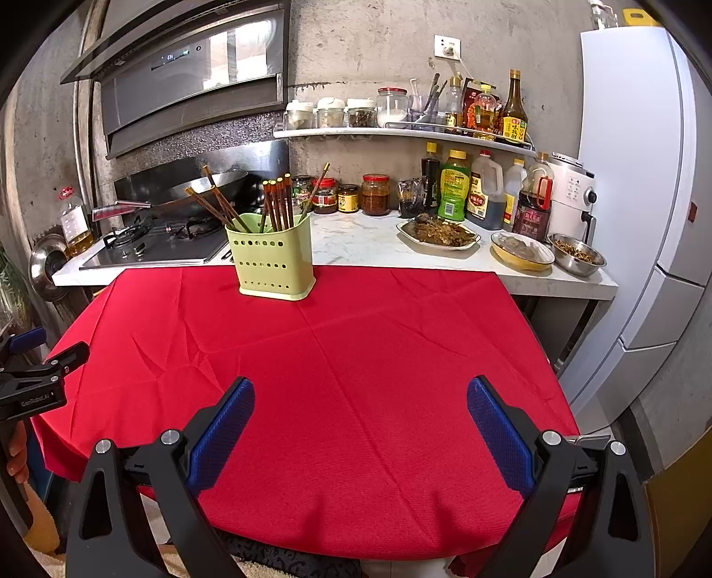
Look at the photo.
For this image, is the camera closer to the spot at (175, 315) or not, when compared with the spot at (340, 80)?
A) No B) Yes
B
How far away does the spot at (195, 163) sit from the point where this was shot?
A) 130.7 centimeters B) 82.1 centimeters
B
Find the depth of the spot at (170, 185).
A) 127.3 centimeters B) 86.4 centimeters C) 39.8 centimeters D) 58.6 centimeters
B
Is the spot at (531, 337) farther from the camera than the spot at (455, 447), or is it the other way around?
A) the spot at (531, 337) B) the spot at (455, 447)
A
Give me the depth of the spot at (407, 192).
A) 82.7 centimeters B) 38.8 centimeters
A
